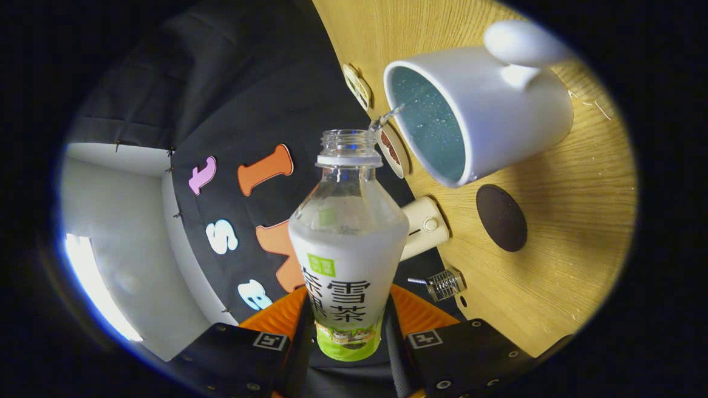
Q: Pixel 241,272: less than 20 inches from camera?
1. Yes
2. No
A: 2.
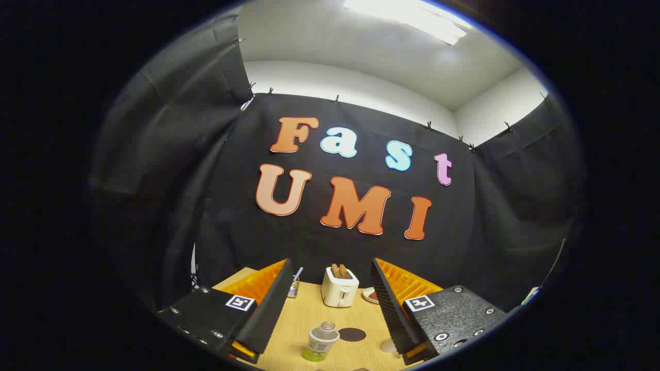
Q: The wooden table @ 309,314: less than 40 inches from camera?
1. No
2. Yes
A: 2.
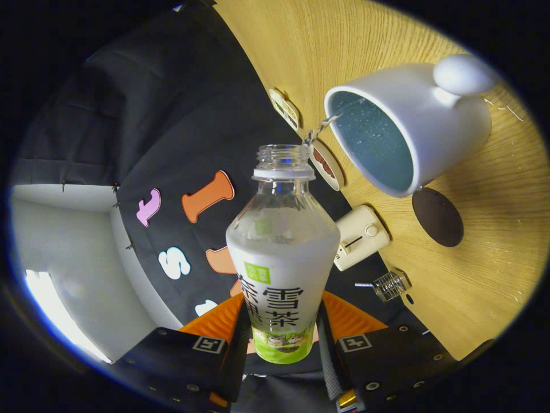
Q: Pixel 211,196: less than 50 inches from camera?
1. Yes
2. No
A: 1.
